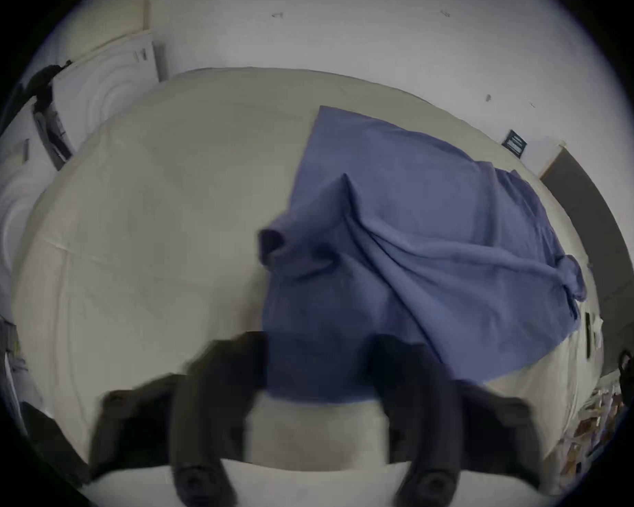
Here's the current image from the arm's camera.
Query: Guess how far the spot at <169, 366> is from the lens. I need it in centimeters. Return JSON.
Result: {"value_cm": 8.5}
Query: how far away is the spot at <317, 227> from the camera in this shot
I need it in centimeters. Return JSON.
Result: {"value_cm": 15.9}
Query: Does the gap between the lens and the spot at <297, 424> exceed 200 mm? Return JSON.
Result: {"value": false}
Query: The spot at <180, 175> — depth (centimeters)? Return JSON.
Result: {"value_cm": 15.5}
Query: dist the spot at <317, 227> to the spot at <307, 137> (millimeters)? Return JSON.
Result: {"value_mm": 122}
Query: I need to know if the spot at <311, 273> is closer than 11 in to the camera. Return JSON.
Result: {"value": true}
